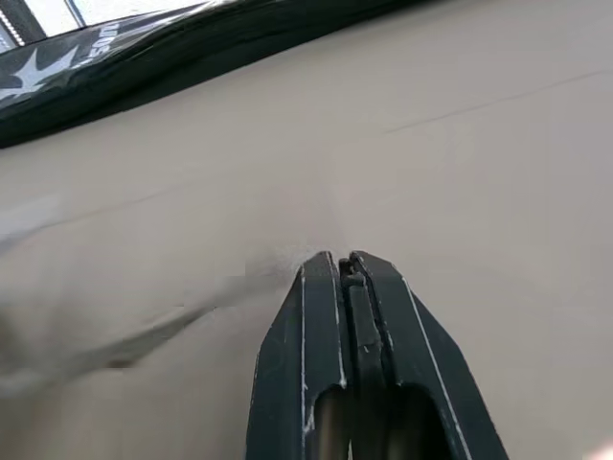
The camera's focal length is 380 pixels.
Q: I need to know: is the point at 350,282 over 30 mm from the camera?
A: Yes
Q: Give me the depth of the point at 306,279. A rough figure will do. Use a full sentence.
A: The point at 306,279 sits 75 mm from the camera.
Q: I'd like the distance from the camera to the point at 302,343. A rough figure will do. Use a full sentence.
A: The point at 302,343 has a depth from the camera of 62 mm.
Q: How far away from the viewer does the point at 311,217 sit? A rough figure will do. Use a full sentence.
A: The point at 311,217 lies at roughly 161 mm from the camera.
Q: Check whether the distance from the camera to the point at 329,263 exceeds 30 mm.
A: Yes
